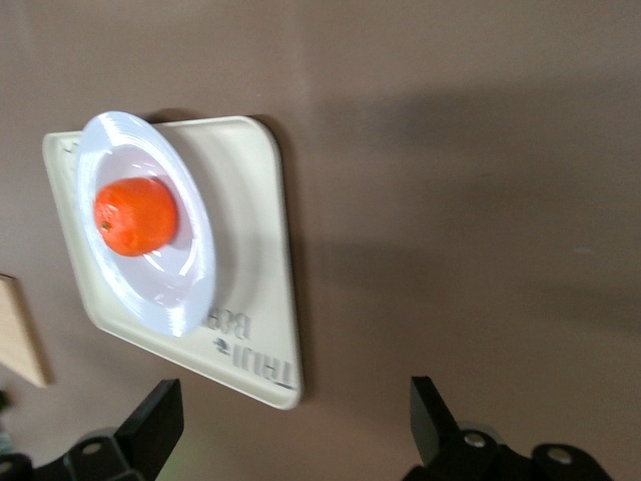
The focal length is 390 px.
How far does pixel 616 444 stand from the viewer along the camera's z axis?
0.722 ft

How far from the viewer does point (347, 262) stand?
0.954 feet

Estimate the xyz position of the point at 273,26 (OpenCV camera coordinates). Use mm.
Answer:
(-34, -150, 268)

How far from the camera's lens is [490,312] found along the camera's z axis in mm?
240

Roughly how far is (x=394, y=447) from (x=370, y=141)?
0.803 feet

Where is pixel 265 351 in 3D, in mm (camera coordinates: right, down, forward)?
(-54, 104, 369)

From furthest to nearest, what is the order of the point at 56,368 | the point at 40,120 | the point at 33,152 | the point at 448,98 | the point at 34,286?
the point at 56,368 > the point at 34,286 > the point at 33,152 > the point at 40,120 > the point at 448,98

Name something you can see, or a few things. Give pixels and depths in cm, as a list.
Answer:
- orange (135, 215): 34.6 cm
- plate (178, 301): 39.8 cm

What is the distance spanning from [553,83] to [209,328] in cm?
36.7

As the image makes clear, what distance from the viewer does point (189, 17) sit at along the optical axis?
0.309 m

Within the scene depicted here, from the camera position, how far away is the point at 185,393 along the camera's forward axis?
49.1 cm

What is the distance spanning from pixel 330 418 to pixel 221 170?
24.1 cm

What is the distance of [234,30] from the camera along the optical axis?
11.32 inches

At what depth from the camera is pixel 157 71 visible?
34.9 cm

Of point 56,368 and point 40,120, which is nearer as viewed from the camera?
point 40,120

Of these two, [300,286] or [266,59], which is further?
[300,286]

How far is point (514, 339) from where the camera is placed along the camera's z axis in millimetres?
236

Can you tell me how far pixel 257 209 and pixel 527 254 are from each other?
20.2 centimetres
